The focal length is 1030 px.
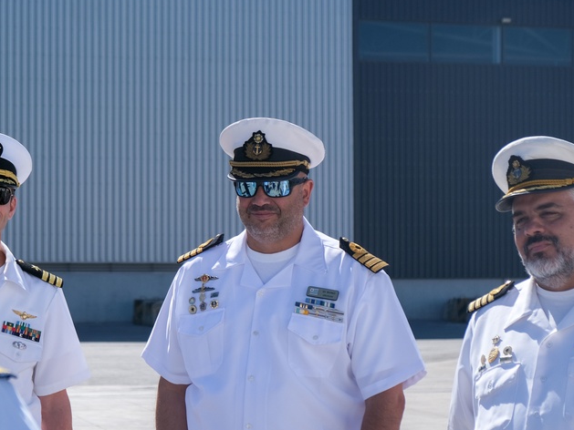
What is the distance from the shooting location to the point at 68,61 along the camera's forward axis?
1105 inches

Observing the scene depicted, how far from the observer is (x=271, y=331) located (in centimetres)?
384

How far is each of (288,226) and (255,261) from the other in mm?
207

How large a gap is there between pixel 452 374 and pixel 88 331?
12.7m

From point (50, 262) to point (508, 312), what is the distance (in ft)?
83.2

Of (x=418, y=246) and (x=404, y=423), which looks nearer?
(x=404, y=423)

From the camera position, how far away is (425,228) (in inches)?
1209

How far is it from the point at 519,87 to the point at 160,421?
1120 inches

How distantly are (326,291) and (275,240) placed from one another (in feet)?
0.97

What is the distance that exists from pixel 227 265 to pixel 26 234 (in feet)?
81.3

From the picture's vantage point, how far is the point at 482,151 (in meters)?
31.0

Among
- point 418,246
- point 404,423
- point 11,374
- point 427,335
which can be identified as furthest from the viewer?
point 418,246

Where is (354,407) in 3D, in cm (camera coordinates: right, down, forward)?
(25, 71, 380)

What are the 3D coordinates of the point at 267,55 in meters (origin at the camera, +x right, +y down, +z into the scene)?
(-0.55, -4.55, 29.29)

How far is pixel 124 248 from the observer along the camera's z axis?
28.8 m

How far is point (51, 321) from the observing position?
4.35 meters

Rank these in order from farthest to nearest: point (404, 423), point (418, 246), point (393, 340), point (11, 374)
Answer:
point (418, 246), point (404, 423), point (393, 340), point (11, 374)

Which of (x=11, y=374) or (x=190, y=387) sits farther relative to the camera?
(x=190, y=387)

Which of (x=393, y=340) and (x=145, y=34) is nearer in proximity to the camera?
(x=393, y=340)

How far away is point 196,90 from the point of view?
2895 cm

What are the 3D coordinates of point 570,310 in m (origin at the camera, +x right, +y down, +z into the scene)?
(1.07, 0.36, 3.91)

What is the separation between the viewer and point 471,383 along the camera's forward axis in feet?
13.9

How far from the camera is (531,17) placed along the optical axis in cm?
3103
